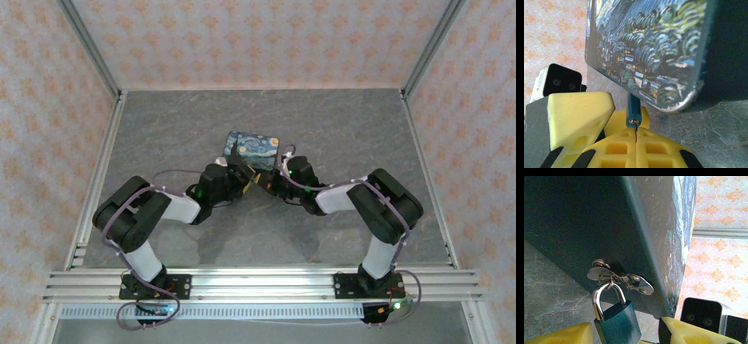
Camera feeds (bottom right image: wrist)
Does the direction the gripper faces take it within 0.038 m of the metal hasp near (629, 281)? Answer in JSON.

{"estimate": true}

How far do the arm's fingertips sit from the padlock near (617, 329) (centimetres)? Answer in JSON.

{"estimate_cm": 0.7}

